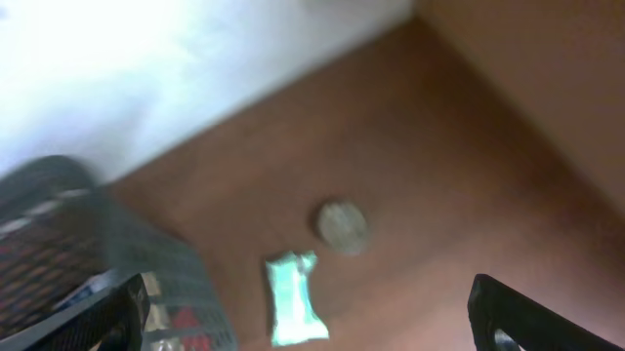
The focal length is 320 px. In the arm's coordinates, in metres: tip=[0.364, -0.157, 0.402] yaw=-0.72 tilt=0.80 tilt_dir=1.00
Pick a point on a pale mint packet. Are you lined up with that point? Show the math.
Pale mint packet: at (298, 325)
Spot straight below the gripper: (351, 293)
Gap right in the image ≈ -0.075 m
Gap up in the image ≈ -0.043 m
Image right, in the arm's axes = (cos(yaw), sin(yaw)) = (cos(-0.72), sin(-0.72)) = (0.752, -0.659)
Image up, in the arm's axes = (-sin(yaw), cos(yaw)) = (0.659, 0.752)
Move = gap right * image right + gap up * image up = -0.075 * (0.752, -0.659) + (-0.043) * (0.659, 0.752) = (-0.085, 0.017) m
Goal = tip + move = (0.364, -0.157) + (-0.085, 0.017) = (0.279, -0.140) m
Length of the move = sqrt((-0.085)^2 + 0.017^2) = 0.087 m
Lined up (within 0.02 m)? 0.087 >= 0.02, so no
